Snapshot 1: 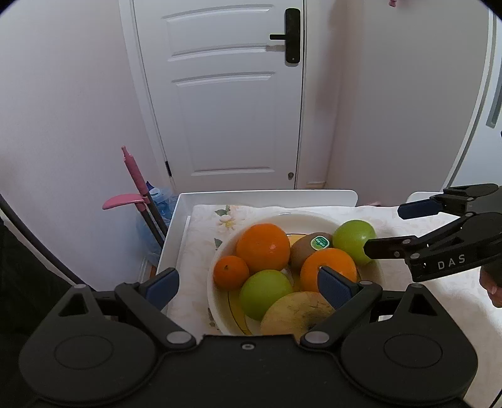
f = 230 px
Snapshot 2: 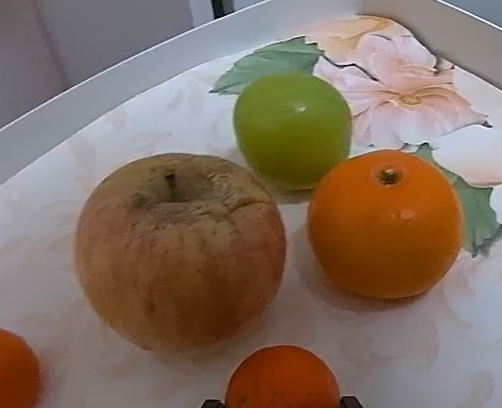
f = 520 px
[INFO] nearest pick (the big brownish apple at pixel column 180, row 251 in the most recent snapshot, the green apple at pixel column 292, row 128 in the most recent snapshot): the big brownish apple
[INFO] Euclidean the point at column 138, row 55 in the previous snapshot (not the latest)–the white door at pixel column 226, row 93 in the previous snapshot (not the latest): 0.486 metres
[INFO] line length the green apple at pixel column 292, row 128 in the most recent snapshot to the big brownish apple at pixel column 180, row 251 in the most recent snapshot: 0.086 metres
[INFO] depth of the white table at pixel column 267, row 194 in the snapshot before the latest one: 0.339 metres
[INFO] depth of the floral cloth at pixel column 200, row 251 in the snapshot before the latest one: 0.297 metres
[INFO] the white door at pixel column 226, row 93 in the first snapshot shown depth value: 1.008 metres
